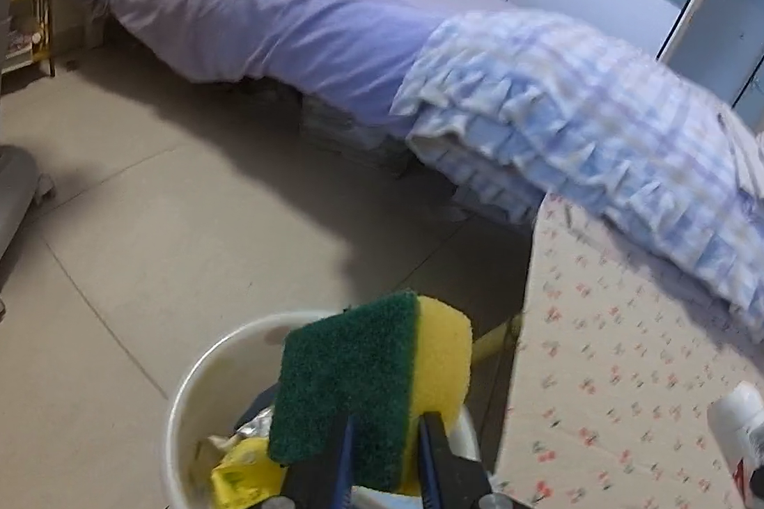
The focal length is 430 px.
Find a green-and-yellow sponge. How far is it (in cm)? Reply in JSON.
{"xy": [385, 362], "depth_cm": 12.4}
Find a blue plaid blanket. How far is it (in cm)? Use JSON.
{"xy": [524, 104], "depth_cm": 42.7}
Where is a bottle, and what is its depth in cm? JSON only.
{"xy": [741, 425], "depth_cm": 16.6}
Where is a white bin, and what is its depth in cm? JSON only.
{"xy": [237, 368], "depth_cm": 26.9}
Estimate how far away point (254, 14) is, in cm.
62.9
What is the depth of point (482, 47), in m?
0.46
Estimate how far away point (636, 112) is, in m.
0.42
